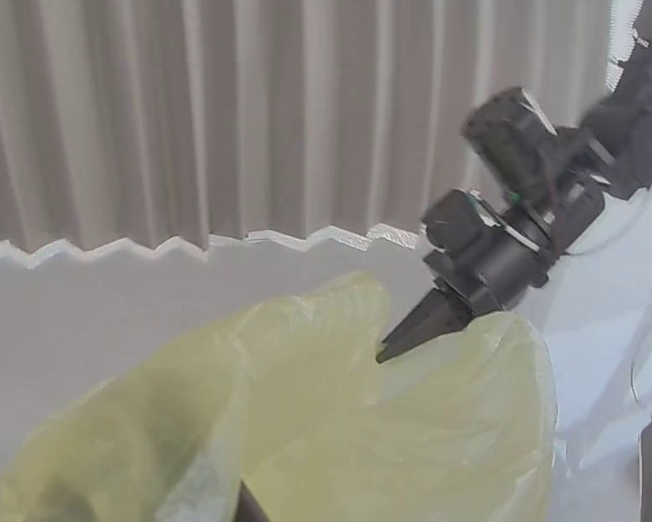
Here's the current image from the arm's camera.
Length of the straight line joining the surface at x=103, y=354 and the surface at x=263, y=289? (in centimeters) 52.1
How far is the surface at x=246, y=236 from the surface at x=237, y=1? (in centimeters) 81.0
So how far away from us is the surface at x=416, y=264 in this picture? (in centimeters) 156.1
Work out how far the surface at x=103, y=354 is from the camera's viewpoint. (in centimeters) 103.8
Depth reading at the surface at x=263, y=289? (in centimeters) 137.0
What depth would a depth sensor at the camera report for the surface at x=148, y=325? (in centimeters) 115.7
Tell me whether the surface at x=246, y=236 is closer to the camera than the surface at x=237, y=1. no
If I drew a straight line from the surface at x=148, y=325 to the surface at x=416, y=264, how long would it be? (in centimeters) 89.1
